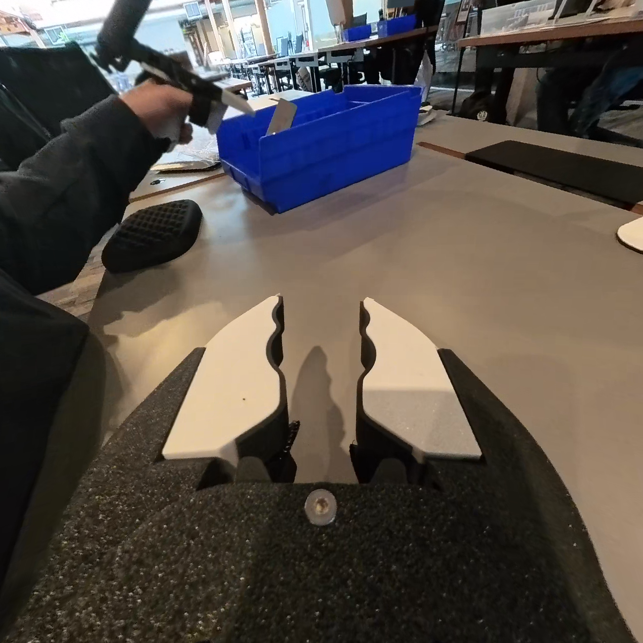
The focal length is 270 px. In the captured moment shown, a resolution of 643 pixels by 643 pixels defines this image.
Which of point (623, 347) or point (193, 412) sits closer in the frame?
point (193, 412)

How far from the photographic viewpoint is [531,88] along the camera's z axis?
200.3cm

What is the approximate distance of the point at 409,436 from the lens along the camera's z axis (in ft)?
0.211

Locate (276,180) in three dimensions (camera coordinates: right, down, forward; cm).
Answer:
(-6.3, -19.7, 37.5)

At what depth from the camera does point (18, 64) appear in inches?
30.53

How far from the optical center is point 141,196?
56.1cm

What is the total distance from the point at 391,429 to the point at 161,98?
47.2cm

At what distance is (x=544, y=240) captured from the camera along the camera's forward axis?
0.276 m

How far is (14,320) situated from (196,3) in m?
7.753

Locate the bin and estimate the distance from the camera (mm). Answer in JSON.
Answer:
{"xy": [323, 149], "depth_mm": 382}

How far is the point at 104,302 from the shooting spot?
0.318 metres

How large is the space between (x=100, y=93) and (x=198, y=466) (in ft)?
5.112

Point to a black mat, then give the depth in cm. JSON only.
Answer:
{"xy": [556, 167], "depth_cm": 38.4}

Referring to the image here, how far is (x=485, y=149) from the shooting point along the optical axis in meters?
0.471

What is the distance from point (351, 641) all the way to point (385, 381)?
0.052 meters

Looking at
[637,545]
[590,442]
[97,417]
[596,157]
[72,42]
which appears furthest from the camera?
[72,42]

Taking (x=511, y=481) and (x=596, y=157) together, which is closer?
(x=511, y=481)

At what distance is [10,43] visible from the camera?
4266 mm

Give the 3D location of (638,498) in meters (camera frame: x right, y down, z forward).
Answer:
(0.154, 0.086, 0.131)
